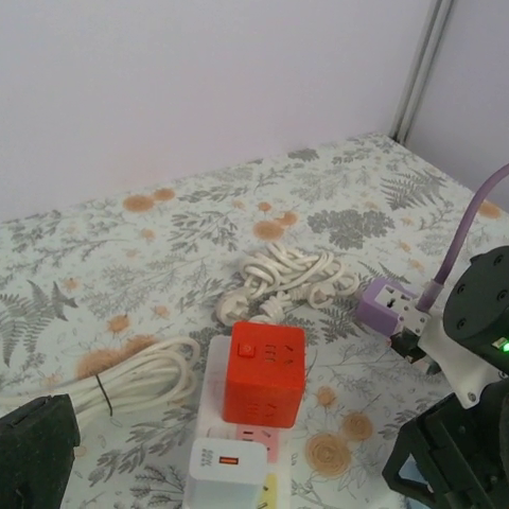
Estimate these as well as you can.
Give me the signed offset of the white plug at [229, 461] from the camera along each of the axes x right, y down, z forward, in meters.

(-0.031, 0.137, 0.300)

